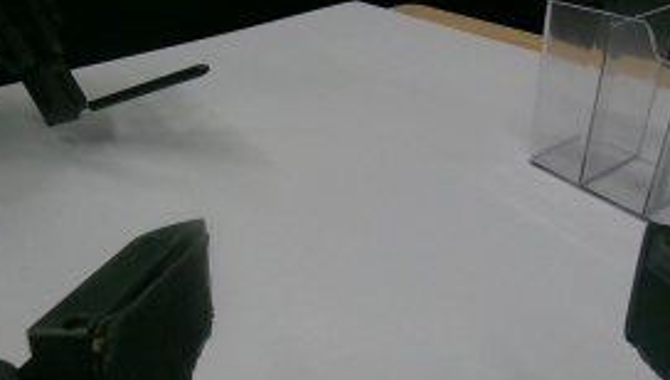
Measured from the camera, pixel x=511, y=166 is 13.4 inches away.
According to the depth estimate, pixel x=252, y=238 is 11.8 inches from the camera.
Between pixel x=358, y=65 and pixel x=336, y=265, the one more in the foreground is pixel x=336, y=265.
